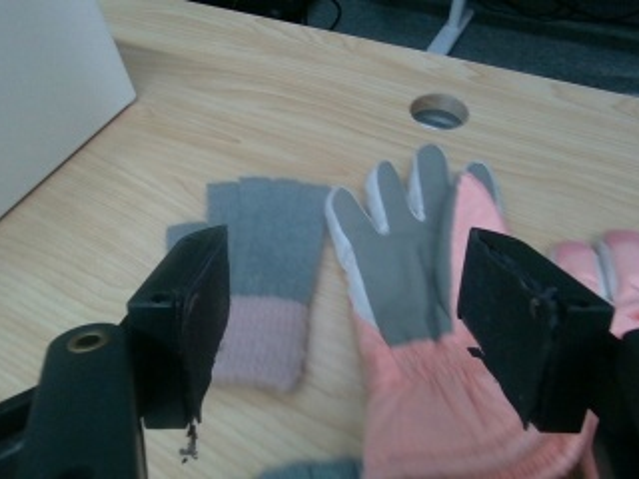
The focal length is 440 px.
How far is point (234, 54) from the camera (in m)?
0.447
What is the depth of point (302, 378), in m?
0.246
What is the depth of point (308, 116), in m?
0.382
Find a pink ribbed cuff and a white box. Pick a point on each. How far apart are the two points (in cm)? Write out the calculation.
Pink ribbed cuff: pixel (260, 356), depth ~ 24.0 cm
White box: pixel (4, 82), depth ~ 29.5 cm
Difference in the image plane ~ 24.9 cm
Depth difference = 29.5 - 24.0 = 5.5 cm
Straight-line distance = sqrt(difference in the image plane**2 + depth difference**2) = sqrt(24.9**2 + 5.5**2) = 25.5 cm
